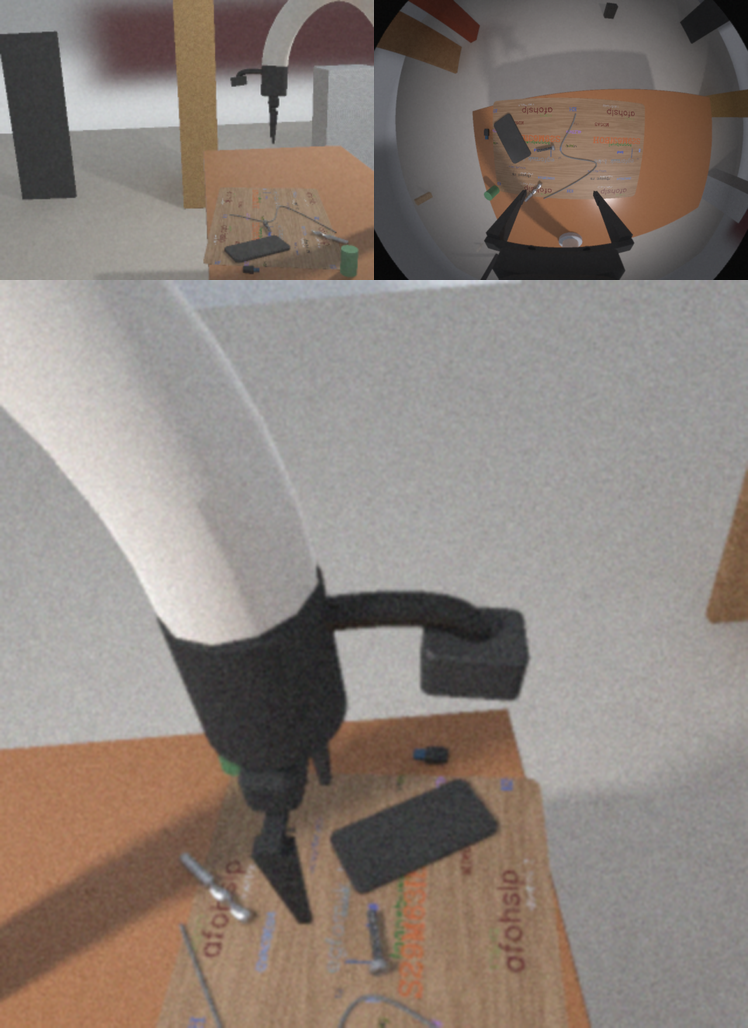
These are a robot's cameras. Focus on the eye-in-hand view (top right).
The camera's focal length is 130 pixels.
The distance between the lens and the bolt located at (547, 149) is 35.3 centimeters.
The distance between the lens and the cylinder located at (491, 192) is 34.8 centimeters.
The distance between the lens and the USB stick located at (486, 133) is 36.2 centimeters.
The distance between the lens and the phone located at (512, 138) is 35.9 centimeters.
